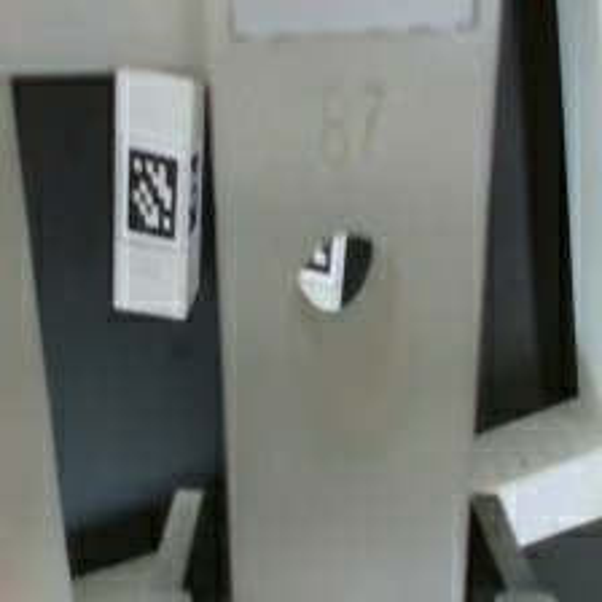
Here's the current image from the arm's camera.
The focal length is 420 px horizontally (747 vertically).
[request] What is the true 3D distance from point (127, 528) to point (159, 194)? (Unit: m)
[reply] 0.120 m
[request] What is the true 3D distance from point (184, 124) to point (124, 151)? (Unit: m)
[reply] 0.025 m
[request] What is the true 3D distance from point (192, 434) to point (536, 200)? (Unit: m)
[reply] 0.186 m
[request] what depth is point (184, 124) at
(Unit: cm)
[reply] 17.5 cm
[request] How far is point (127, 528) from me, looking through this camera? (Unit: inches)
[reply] 9.4 in
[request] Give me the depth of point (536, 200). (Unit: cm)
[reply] 20.3 cm
